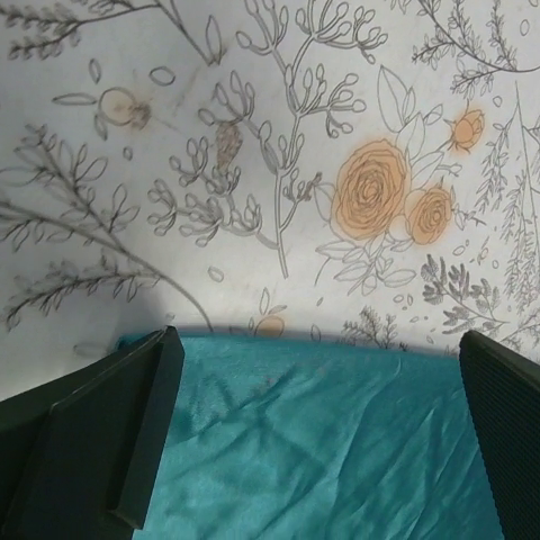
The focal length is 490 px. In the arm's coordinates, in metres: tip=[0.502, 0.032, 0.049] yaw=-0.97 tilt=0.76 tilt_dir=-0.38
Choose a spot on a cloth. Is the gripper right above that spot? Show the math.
Cloth: at (379, 173)
Where the gripper would land: (259, 293)
Offset right in the image ≈ 0.054 m
Offset up in the image ≈ 0.035 m
Image right, in the arm's axes = (cos(yaw), sin(yaw)) = (cos(-0.97), sin(-0.97)) = (0.565, -0.825)
Image up, in the arm's axes = (-sin(yaw), cos(yaw)) = (0.825, 0.565)
Move = offset right × image right + offset up × image up = 0.054 × (0.565, -0.825) + 0.035 × (0.825, 0.565) = (0.059, -0.025) m
Goal = tip + move = (0.502, 0.032) + (0.059, -0.025) = (0.561, 0.007) m
Distance to move = √(0.059² + (-0.025)²) = 0.064 m
Lined up (within 0.02 m)? 0.064 ≥ 0.02, so no
